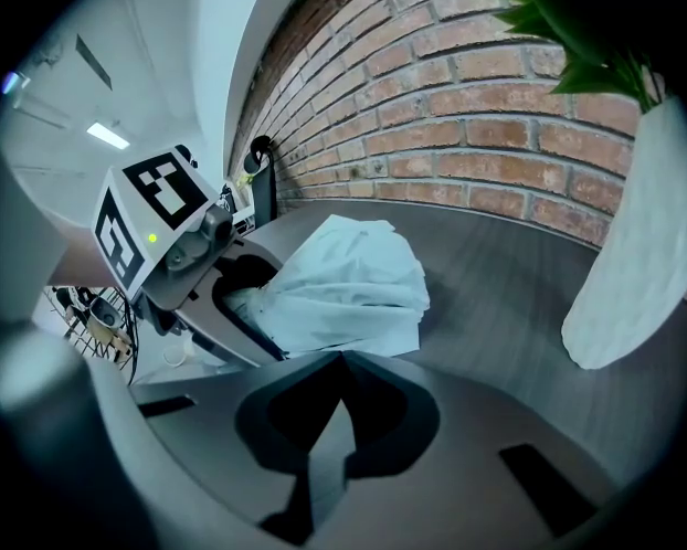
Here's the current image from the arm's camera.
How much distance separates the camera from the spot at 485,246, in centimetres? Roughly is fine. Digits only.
19
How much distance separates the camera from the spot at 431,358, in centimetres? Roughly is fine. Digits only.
12
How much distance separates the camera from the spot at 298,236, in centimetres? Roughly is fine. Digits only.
41
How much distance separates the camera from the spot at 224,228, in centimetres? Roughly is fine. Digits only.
12
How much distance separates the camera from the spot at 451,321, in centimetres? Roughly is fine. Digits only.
14
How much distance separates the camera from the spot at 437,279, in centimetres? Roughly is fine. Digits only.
18
